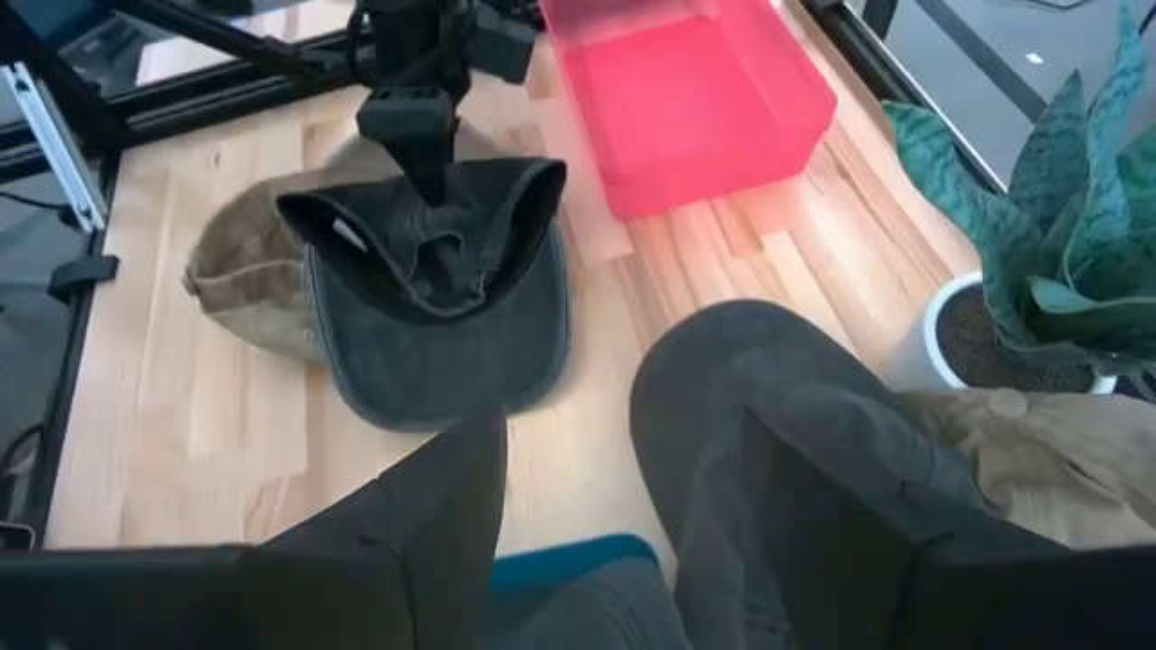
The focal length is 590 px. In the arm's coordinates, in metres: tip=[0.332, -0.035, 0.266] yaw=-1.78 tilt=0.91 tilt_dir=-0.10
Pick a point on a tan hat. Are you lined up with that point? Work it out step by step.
Tan hat: pixel (1057, 450)
Going straight down, the gripper lands at: (652, 581)
Offset right in the picture: about 0.200 m
Offset up in the picture: about 0.055 m
Picture right, in the arm's axes = (cos(yaw), sin(yaw)) = (cos(-1.78), sin(-1.78)) = (-0.208, -0.978)
Picture up, in the arm's axes = (-sin(yaw), cos(yaw)) = (0.978, -0.208)
Move = offset right * picture right + offset up * picture up = 0.200 * (-0.208, -0.978) + 0.055 * (0.978, -0.208) = (0.012, -0.207) m
New position = tip + move = (0.332, -0.035) + (0.012, -0.207) = (0.344, -0.242) m
Distance to move = sqrt(0.012^2 + (-0.207)^2) = 0.207 m
Lined up (within 0.02 m)? 0.207 >= 0.02, so no
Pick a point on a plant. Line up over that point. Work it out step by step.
Plant: pixel (1066, 190)
Going straight down, the gripper lands at: (652, 581)
Offset right in the picture: about 0.204 m
Offset up in the picture: about 0.154 m
Picture right, in the arm's axes = (cos(yaw), sin(yaw)) = (cos(-1.78), sin(-1.78)) = (-0.208, -0.978)
Picture up, in the arm's axes = (-sin(yaw), cos(yaw)) = (0.978, -0.208)
Move = offset right * picture right + offset up * picture up = 0.204 * (-0.208, -0.978) + 0.154 * (0.978, -0.208) = (0.108, -0.232) m
New position = tip + move = (0.332, -0.035) + (0.108, -0.232) = (0.440, -0.267) m
Distance to move = sqrt(0.108^2 + (-0.232)^2) = 0.256 m
Lined up to begin with (within 0.02 m)? 0.256 >= 0.02, so no
